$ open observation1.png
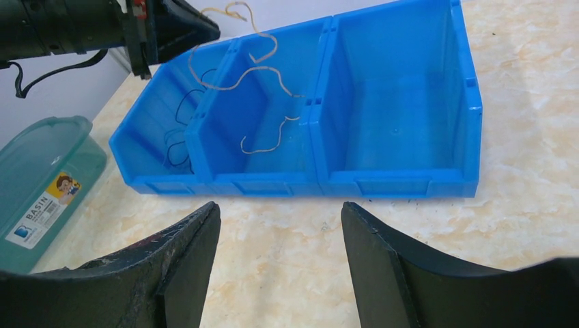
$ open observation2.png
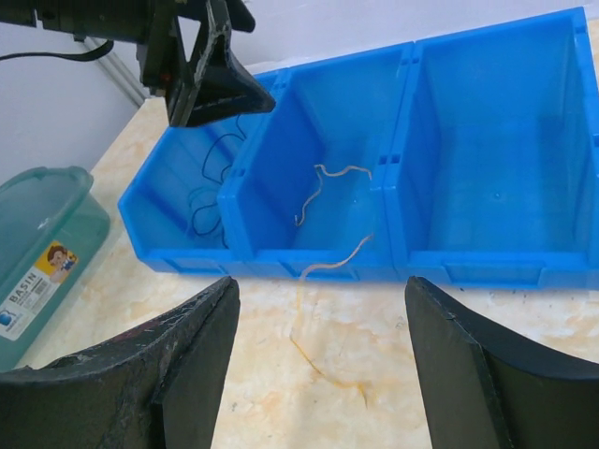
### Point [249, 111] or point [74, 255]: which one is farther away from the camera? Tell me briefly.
Point [74, 255] lies farther out.

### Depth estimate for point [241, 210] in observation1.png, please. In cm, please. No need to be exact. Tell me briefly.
Estimated at 41 cm.

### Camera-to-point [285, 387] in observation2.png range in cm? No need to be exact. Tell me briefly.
Close to 37 cm.

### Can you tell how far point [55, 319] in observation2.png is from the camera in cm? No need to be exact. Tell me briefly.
Approximately 57 cm.

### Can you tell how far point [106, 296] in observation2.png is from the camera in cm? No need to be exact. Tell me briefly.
Looks like 55 cm.

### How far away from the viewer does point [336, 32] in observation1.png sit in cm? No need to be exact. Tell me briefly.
Around 38 cm.

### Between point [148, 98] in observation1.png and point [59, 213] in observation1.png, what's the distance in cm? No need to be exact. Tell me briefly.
I get 26 cm.

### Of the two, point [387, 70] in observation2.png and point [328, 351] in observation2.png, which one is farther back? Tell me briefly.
Point [387, 70] in observation2.png, it's more distant.

